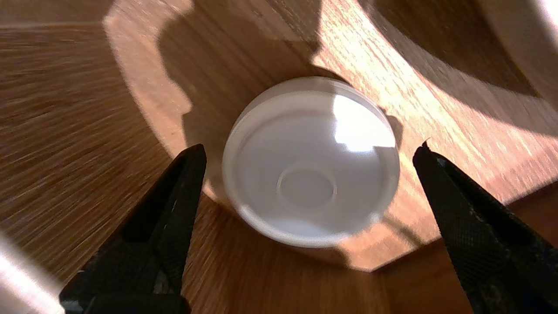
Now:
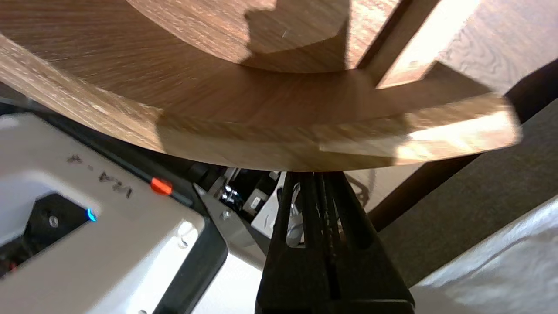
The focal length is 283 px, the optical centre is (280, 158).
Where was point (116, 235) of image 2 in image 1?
out of view
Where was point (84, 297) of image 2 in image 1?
out of view
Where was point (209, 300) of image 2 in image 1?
out of view
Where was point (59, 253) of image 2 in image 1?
out of view
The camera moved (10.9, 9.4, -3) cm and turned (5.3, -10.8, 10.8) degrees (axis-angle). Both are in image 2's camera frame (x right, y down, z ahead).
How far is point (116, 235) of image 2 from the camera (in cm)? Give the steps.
Same point in image 1: out of view, so can't triangulate
Estimated depth ≈ 20.8 cm
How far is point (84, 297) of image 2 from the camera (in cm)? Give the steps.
Same point in image 1: out of view, so can't triangulate
Estimated depth ≈ 16.0 cm
